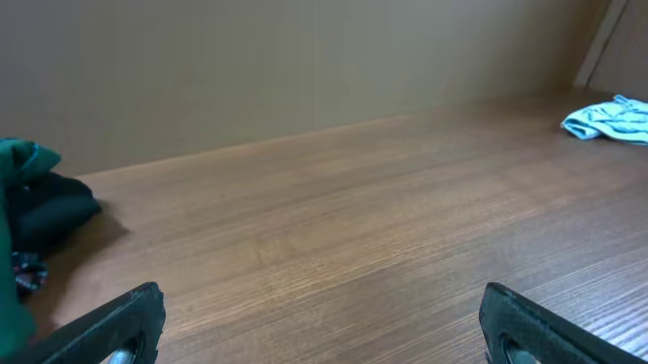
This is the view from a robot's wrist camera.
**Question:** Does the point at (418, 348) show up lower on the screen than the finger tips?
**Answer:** yes

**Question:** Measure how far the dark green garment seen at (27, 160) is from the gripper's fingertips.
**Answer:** 410 millimeters

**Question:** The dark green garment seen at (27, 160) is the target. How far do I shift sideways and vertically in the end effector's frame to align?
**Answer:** left 318 millimeters and down 59 millimeters

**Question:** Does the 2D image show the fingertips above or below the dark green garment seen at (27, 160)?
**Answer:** below

